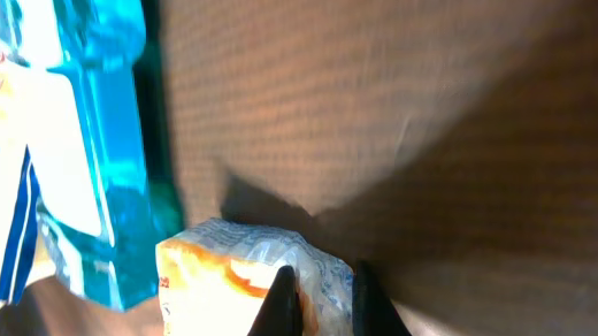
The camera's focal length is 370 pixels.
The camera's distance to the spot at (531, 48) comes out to six centimetres.
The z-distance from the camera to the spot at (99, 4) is eleven centimetres.
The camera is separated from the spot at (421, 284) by nine centimetres.
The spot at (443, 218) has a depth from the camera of eight centimetres.
